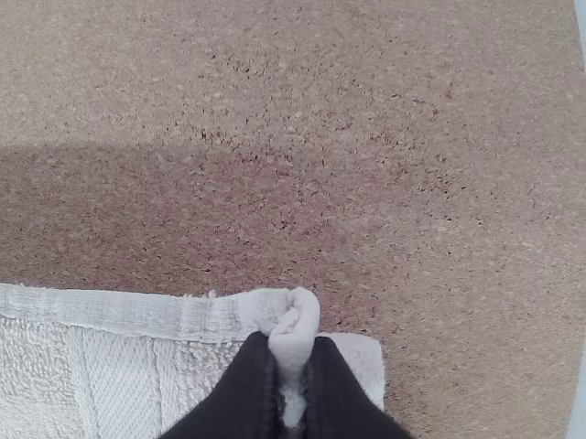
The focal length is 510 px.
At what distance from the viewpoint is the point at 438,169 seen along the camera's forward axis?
146 mm

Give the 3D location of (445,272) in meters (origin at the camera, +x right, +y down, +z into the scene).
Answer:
(0.043, 0.012, 0.143)

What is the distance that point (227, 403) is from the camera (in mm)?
61

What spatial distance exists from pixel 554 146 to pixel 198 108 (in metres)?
0.12

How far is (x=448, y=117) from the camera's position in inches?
5.79

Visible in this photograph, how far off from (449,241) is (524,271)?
0.091 ft

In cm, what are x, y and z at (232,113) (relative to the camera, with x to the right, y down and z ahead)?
(-2.0, -3.5, 14.7)

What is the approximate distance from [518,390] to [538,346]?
1.6cm

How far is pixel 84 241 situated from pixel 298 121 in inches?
2.96

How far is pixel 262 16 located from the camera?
0.15 metres

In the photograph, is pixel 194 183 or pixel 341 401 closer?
pixel 341 401

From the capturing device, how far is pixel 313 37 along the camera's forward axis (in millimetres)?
149

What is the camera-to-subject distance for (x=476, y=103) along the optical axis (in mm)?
148

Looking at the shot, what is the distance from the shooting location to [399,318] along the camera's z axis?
5.60 inches

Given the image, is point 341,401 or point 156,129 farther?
point 156,129

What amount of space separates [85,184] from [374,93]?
3.70 inches

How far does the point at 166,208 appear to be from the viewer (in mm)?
145

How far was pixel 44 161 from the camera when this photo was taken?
0.478 feet

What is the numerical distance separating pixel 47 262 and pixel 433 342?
0.403 ft

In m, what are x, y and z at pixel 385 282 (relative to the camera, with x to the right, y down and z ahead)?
(0.025, 0.015, 0.143)

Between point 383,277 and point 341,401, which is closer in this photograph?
point 341,401
